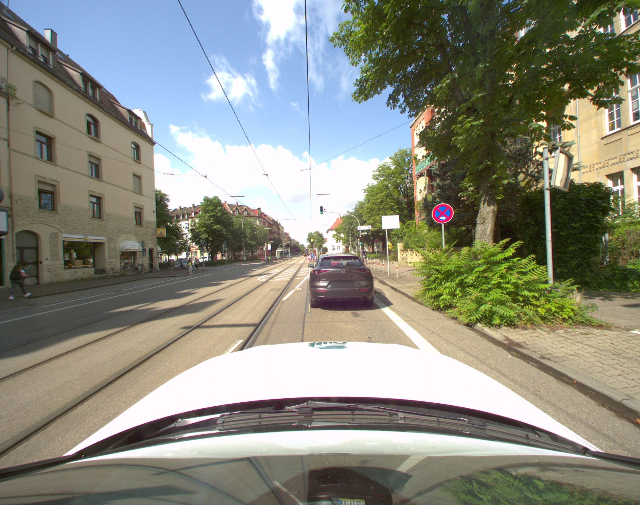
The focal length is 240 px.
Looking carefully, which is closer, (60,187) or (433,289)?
(433,289)

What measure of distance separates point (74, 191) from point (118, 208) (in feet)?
14.3

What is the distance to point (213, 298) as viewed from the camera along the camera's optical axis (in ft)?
28.9

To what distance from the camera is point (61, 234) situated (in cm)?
1760

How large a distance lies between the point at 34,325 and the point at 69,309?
2750 mm

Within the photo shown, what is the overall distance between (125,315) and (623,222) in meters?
17.9

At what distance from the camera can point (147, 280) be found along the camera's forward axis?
1939 centimetres

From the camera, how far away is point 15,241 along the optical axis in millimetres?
14741

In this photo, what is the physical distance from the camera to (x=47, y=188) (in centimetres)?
1700

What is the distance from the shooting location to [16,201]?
15.0 metres

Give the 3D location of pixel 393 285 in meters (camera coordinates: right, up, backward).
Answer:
(3.21, -1.57, -11.12)

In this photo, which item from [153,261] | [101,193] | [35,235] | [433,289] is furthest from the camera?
[153,261]

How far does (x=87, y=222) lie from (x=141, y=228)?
6326mm

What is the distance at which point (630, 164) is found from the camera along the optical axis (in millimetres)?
10168

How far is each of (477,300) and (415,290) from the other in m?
3.62

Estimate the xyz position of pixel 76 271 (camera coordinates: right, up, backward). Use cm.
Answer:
(-1921, -155, -1855)

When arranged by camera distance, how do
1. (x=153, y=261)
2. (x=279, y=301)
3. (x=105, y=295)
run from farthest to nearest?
1. (x=153, y=261)
2. (x=105, y=295)
3. (x=279, y=301)

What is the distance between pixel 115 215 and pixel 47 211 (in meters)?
6.02

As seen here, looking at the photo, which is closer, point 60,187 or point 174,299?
point 174,299

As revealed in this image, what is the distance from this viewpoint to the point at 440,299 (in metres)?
6.00

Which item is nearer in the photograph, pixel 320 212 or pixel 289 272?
pixel 289 272

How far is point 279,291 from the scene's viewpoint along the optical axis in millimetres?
9575

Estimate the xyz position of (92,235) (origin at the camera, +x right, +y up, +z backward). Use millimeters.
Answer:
(-19449, 1299, -20111)
